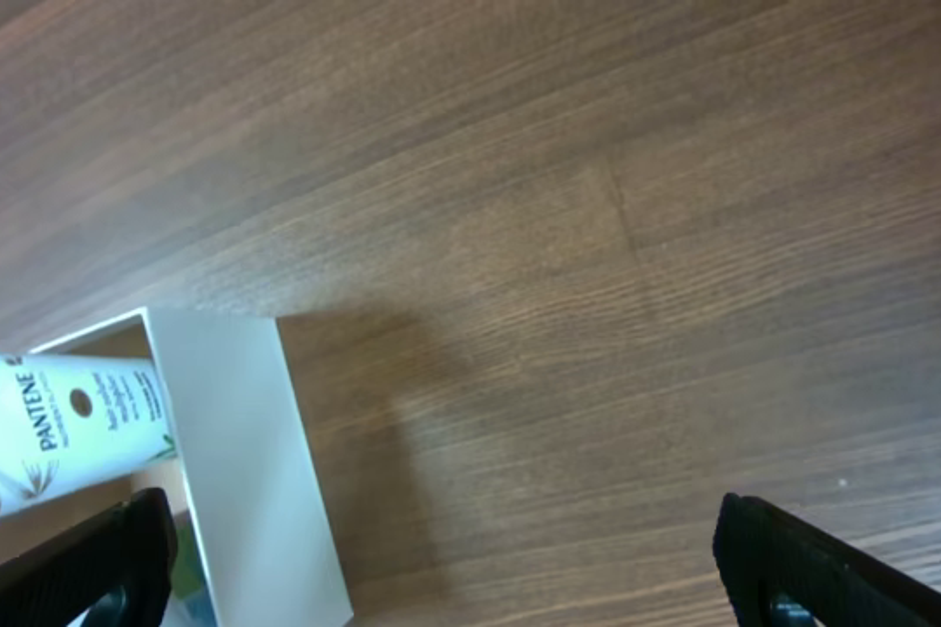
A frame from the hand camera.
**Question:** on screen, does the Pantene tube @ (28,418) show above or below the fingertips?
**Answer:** above

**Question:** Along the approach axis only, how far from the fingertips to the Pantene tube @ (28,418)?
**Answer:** 9.8 cm

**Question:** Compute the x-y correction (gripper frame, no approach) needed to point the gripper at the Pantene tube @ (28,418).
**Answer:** left by 15.9 cm, down by 5.1 cm

